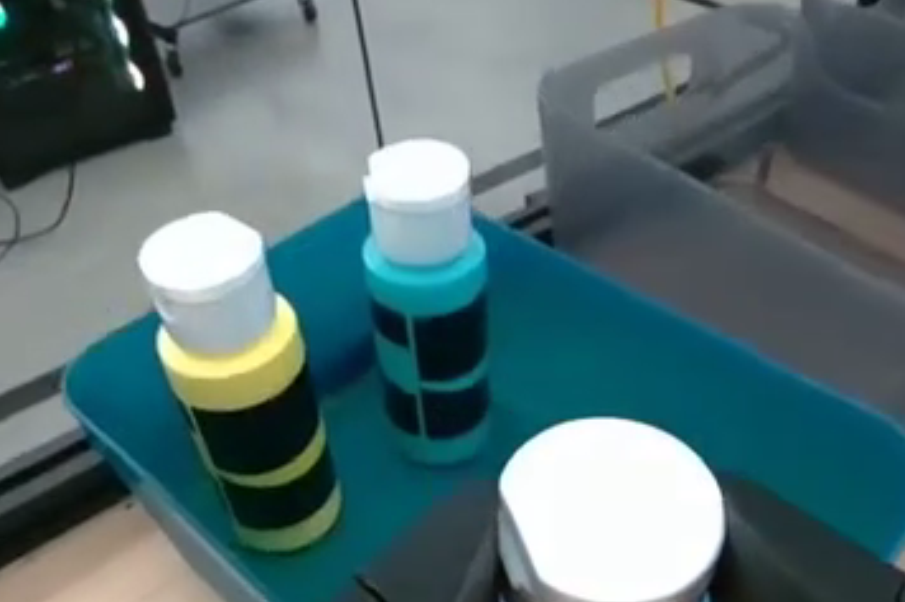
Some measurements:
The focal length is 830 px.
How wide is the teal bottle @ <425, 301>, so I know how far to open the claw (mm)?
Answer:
31 mm
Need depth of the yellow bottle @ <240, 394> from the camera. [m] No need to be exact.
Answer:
0.19 m
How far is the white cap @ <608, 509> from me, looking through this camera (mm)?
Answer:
92 mm
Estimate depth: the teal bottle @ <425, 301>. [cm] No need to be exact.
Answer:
22 cm
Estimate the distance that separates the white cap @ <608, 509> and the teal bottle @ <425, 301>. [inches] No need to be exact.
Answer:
5 in
